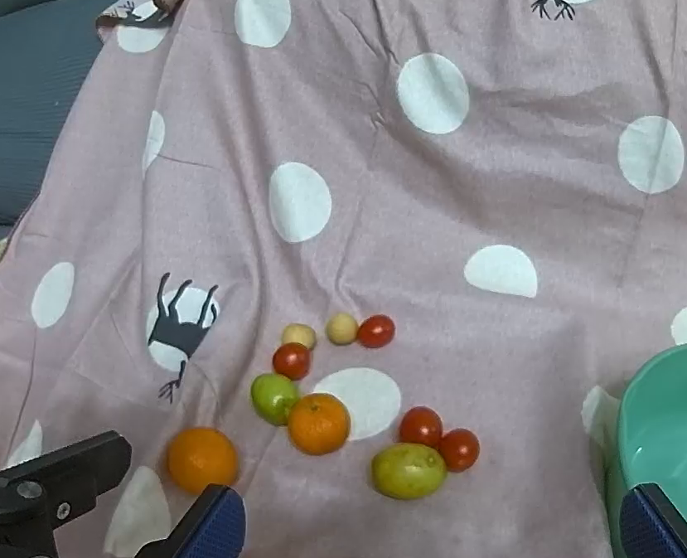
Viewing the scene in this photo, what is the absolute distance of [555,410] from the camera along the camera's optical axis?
0.32 metres

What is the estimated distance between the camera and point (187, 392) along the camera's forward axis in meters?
0.35

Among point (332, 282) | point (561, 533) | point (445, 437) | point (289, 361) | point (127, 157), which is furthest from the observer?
point (127, 157)

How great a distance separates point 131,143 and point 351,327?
31.3cm

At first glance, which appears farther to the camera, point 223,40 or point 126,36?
point 126,36

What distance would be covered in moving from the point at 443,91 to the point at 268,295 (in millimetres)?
232

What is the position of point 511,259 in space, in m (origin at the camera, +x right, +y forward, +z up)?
(0.154, 0.455, 0.020)

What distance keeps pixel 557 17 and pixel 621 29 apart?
5.7cm

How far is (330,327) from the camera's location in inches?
16.62

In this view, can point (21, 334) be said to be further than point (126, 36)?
No

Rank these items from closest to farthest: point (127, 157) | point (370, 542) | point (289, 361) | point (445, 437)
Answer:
1. point (370, 542)
2. point (445, 437)
3. point (289, 361)
4. point (127, 157)

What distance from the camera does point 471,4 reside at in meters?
0.40

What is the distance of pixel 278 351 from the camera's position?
0.39 meters

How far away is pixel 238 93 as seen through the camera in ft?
1.53

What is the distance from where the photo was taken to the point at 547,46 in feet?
1.25

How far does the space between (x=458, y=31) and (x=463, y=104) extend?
0.07 meters

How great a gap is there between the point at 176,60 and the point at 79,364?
0.30 metres

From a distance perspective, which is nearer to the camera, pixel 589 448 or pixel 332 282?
pixel 589 448

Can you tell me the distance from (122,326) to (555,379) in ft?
1.19

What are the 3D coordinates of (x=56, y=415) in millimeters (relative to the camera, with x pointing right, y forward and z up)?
(-233, 352, -98)

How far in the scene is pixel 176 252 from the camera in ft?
1.43

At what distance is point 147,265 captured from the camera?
0.43 metres

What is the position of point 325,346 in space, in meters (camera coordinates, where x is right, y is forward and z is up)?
(-0.016, 0.426, -0.056)
